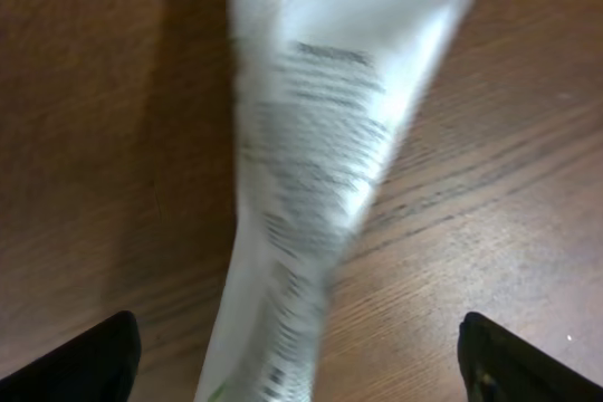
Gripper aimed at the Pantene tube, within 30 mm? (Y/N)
N

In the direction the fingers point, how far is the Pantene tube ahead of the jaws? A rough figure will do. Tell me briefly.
69 mm or so.

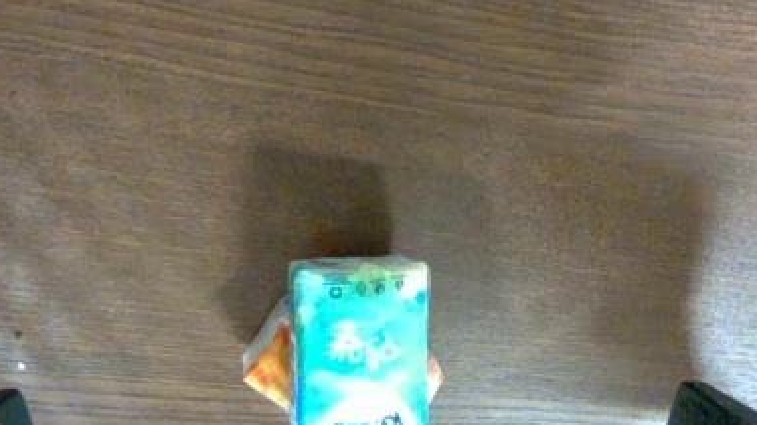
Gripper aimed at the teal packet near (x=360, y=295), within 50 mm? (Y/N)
N

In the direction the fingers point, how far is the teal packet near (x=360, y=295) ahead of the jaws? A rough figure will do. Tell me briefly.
126 mm or so.

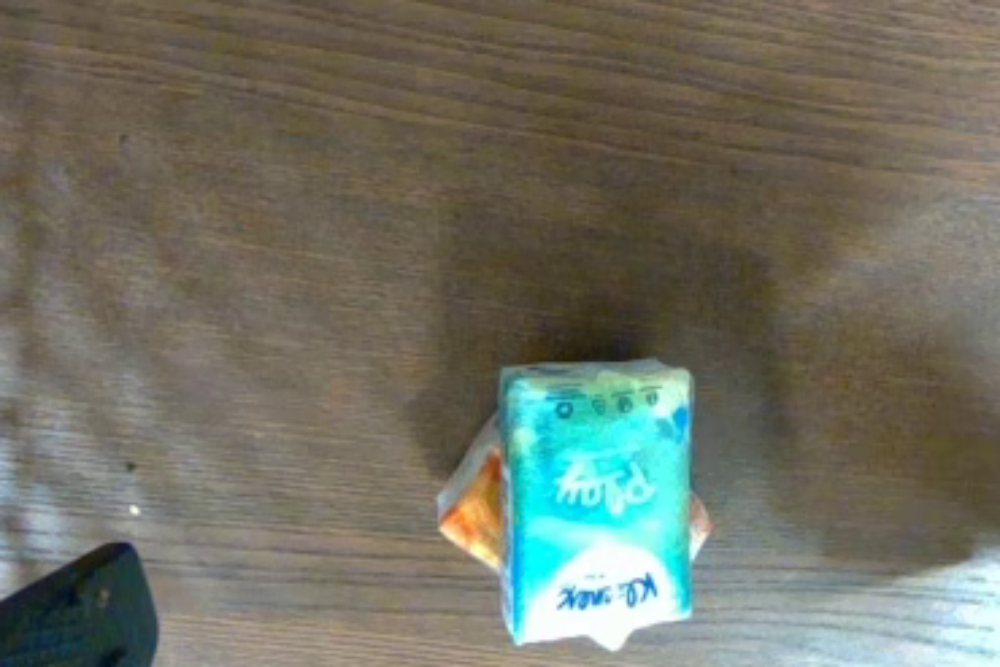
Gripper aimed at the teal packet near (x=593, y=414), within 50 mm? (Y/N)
N

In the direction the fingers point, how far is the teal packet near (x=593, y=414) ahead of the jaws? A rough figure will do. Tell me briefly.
126 mm or so.

